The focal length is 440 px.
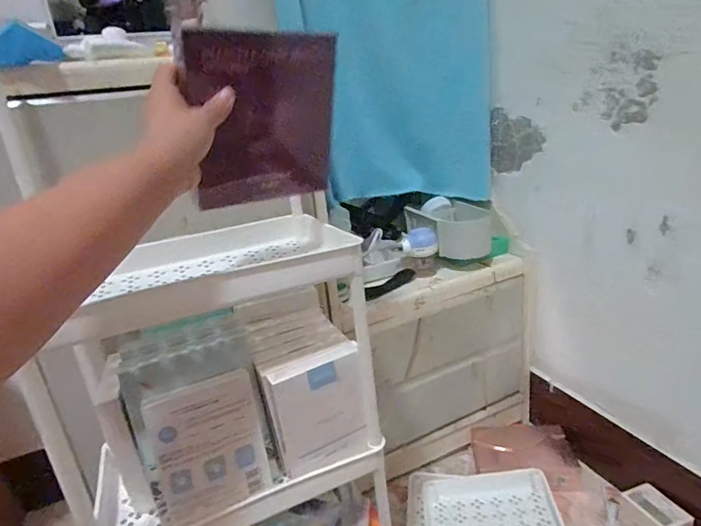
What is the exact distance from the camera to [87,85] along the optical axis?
18.94 inches

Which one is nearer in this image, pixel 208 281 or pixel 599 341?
pixel 208 281

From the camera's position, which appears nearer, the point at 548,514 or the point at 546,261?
the point at 548,514

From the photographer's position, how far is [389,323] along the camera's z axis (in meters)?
0.729

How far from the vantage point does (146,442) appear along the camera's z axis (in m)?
0.435

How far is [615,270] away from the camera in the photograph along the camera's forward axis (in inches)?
27.26

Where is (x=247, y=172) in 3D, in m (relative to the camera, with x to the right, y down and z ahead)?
(-0.101, -0.089, 0.428)

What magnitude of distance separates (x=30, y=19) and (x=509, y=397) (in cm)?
97.2

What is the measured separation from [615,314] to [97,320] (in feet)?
2.431

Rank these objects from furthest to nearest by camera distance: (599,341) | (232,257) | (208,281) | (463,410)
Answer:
(463,410)
(599,341)
(232,257)
(208,281)

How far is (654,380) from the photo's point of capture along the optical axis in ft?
2.295

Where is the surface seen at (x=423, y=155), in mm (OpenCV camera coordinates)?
(151, -223, 899)

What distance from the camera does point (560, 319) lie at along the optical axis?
82.1 centimetres

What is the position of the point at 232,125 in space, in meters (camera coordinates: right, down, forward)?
(-0.108, -0.126, 0.400)

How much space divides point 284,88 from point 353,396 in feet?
1.075

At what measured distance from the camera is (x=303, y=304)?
0.600m

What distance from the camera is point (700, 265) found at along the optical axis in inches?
23.48

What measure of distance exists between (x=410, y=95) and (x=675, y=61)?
1.463ft

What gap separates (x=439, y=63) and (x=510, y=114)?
17.2 centimetres

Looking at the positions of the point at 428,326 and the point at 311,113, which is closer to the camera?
the point at 311,113

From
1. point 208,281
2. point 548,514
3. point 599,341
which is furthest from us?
point 599,341

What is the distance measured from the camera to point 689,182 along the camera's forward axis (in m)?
0.562

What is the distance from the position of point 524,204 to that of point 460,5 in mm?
380
